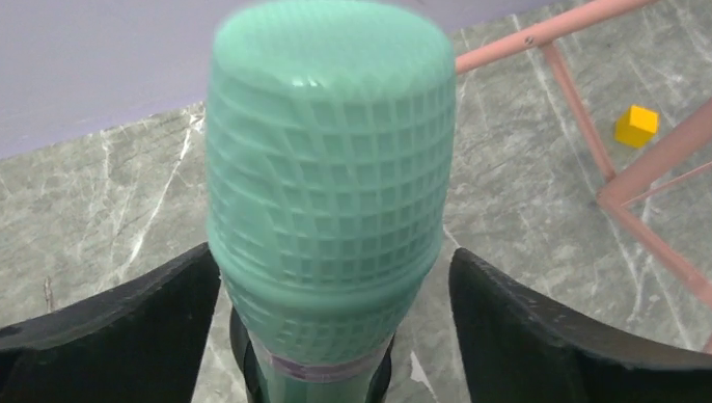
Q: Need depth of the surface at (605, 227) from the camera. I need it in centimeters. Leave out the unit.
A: 38.2
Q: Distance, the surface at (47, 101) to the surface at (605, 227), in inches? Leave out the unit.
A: 18.4
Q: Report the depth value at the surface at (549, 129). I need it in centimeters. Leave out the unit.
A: 42.6
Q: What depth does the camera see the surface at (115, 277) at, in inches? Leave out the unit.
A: 12.9
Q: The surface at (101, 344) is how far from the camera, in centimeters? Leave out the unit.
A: 7.5
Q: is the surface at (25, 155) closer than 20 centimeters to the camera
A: No.
